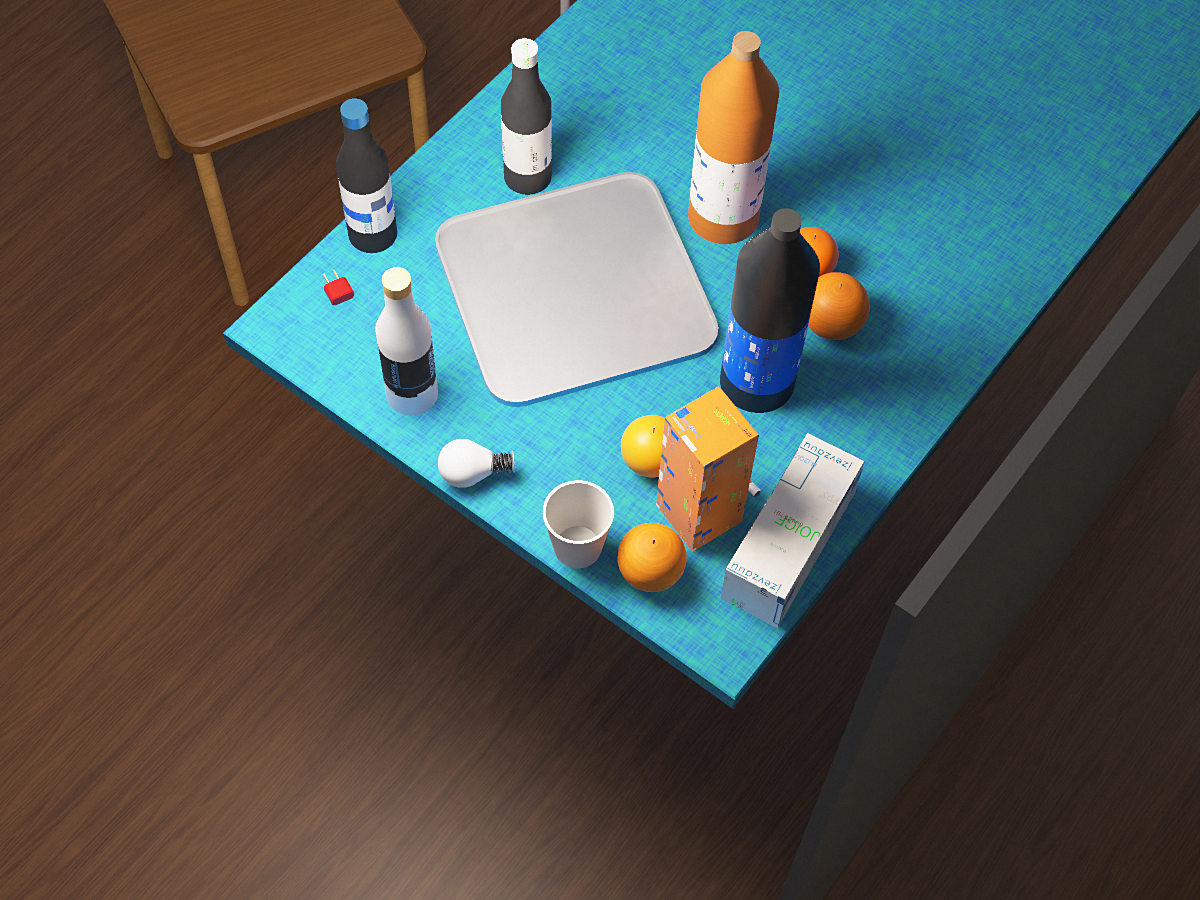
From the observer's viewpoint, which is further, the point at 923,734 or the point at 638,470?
the point at 923,734

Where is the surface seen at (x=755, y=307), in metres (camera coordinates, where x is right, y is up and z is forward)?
(0.165, 0.151, 1.880)

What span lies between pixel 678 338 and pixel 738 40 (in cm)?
36.3

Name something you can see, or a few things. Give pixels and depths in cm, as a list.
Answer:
- bottle (365,183): 204.0 cm
- plug (338,290): 211.0 cm

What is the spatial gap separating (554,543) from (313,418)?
1296 millimetres

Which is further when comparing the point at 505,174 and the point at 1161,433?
the point at 1161,433

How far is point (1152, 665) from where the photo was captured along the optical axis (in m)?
2.917

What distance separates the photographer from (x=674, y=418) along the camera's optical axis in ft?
5.986

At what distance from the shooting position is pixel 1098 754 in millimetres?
2839

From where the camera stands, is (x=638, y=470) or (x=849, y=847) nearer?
(x=638, y=470)

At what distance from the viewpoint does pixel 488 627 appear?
2.926 m

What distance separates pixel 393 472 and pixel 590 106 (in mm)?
984

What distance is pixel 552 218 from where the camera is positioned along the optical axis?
7.170 ft

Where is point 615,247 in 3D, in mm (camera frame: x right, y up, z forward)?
(19, 247, 2166)

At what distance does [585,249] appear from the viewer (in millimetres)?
2163

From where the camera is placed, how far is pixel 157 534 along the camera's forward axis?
2998 millimetres

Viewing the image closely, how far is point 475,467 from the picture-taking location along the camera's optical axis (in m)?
1.965

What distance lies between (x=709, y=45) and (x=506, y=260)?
0.435 metres
